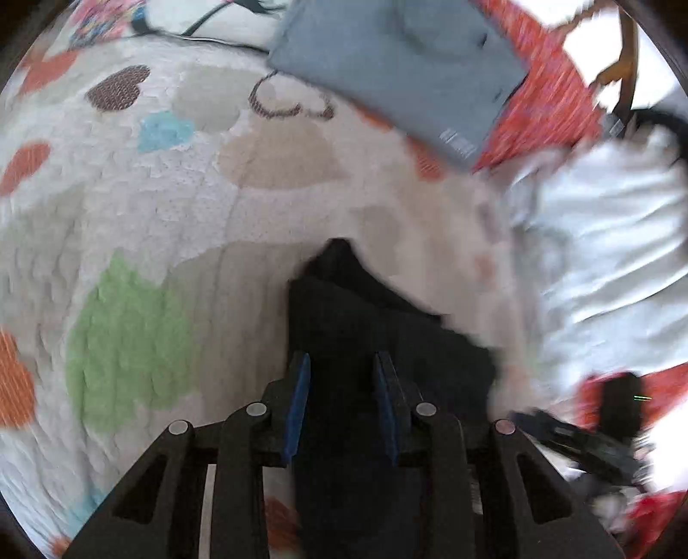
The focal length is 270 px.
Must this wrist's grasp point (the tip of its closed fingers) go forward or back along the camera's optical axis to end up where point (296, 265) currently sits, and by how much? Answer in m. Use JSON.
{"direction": "forward", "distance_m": 0.045}

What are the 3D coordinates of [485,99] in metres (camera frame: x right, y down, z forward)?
(0.236, -0.314, 0.304)

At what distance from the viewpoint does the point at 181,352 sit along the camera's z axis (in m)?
0.122

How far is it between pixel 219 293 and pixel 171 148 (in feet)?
0.429

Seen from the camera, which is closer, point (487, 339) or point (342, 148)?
point (342, 148)

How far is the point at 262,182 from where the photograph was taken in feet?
0.606

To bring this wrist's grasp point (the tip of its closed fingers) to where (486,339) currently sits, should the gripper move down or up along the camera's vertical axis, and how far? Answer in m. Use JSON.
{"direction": "down", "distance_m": 0.026}

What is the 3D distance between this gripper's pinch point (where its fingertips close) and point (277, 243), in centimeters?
9.1

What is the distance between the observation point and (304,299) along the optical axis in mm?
153

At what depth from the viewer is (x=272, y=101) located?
0.219m

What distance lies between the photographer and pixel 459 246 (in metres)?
0.308

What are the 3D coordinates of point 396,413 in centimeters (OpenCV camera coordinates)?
(1.8, 4.0, 7.8)

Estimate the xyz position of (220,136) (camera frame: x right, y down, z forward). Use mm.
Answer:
(-103, -130, 180)

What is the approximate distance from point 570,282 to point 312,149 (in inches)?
20.88

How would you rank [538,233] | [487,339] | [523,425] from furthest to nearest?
[538,233], [487,339], [523,425]

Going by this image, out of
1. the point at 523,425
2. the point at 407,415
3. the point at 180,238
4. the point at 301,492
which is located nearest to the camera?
the point at 407,415

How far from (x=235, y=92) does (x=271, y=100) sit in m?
0.041

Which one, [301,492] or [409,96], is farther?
[409,96]

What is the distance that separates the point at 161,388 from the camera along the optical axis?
10.9 cm

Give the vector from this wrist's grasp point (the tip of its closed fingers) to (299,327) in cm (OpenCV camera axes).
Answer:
(-2.4, -1.3, 1.7)

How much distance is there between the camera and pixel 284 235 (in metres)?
0.179

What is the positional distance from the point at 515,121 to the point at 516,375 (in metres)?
0.502

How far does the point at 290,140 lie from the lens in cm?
21.2

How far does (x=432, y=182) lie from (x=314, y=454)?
336mm

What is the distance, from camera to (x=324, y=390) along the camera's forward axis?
136 millimetres

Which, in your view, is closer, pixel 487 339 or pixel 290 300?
pixel 290 300

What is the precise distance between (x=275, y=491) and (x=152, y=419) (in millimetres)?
79
